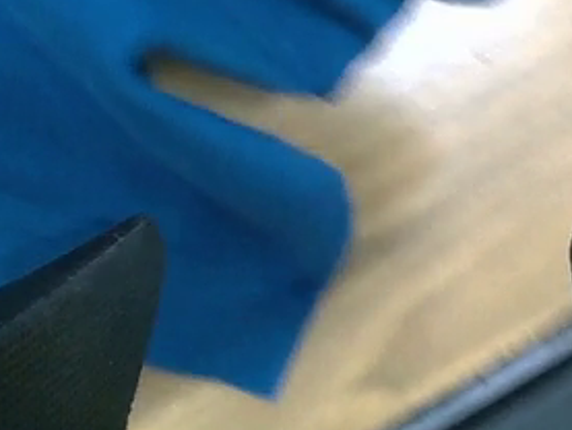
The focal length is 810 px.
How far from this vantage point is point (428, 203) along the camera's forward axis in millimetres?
185

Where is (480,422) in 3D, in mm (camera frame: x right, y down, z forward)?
(50, 54, 210)

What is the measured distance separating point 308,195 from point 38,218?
52mm

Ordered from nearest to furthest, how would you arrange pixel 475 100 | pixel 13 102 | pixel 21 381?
1. pixel 21 381
2. pixel 13 102
3. pixel 475 100

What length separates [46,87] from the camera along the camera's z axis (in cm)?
15.4

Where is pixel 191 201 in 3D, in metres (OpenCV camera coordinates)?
(-0.019, -0.003, 0.169)

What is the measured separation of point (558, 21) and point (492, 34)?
0.017 m

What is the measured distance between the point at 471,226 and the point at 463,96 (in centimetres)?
3.2

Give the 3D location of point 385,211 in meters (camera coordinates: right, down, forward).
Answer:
(0.023, -0.001, 0.183)

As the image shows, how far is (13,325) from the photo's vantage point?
0.332ft

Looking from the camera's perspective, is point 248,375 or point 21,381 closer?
point 21,381

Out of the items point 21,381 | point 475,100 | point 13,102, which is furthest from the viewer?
point 475,100

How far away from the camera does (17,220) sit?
0.162 metres

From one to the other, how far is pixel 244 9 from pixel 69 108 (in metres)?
0.038

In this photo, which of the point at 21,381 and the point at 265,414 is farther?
the point at 265,414

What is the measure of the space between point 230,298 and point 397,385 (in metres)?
0.050

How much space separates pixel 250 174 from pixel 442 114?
0.159 ft

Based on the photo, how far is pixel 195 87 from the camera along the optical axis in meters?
0.162

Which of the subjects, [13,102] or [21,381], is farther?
[13,102]

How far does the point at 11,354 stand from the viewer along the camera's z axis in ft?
0.330

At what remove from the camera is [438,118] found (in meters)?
0.178

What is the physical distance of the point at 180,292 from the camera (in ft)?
0.577

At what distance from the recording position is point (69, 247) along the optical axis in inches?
6.56
